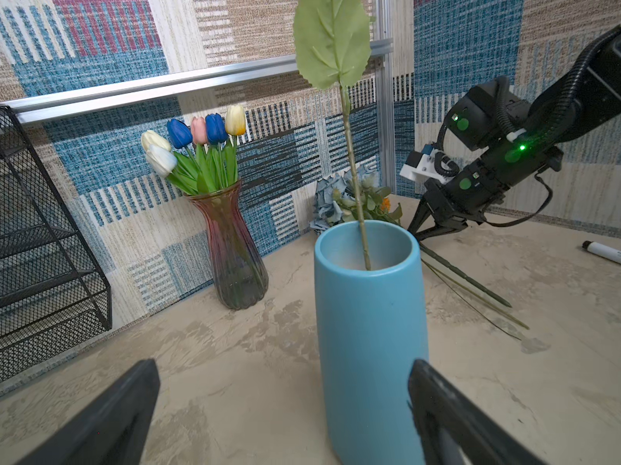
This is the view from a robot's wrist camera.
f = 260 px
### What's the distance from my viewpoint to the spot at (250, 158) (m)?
0.590 m

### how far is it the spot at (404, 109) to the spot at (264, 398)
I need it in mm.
756 mm

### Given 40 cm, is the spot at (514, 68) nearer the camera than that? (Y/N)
N

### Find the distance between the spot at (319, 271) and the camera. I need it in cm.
18.6 cm

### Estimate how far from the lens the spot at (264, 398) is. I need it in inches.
12.9 in

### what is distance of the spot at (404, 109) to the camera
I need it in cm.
76.7 cm

